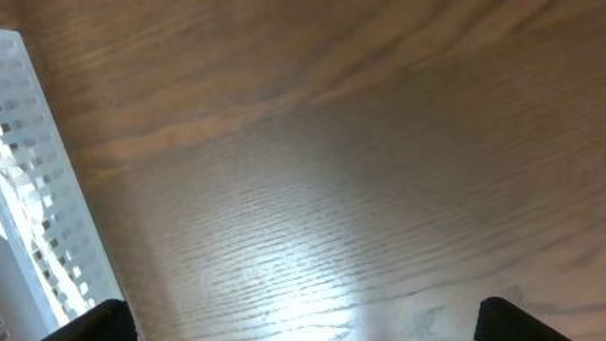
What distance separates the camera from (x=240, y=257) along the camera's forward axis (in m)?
0.362

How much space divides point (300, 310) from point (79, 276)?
168mm

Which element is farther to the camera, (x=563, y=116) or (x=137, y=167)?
(x=137, y=167)

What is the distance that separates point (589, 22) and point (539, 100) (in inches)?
2.25

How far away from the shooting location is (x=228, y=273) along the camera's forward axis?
366 millimetres

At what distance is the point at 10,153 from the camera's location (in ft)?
0.943

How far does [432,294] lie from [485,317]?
283 mm

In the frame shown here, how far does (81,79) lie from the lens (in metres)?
0.332

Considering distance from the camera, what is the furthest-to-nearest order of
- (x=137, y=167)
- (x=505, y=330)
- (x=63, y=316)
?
1. (x=137, y=167)
2. (x=63, y=316)
3. (x=505, y=330)

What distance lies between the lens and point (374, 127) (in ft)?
1.076

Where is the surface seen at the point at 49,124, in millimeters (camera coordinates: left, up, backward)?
(186, 33, -334)

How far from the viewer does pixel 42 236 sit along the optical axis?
0.984 feet

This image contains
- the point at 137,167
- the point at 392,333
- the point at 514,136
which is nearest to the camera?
the point at 514,136

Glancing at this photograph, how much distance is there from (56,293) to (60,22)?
0.187 meters

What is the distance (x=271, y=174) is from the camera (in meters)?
0.342

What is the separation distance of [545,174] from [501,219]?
4.3cm

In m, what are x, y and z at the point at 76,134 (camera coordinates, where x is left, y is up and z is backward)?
(0.170, 0.027, -0.344)

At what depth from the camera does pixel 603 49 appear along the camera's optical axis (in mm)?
304

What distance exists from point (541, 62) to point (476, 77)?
4.2 cm

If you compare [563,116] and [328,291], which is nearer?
[563,116]

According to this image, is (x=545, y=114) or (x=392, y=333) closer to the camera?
(x=545, y=114)

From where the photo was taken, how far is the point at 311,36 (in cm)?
31.4

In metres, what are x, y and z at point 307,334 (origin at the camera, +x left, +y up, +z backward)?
(-0.003, -0.133, -0.377)
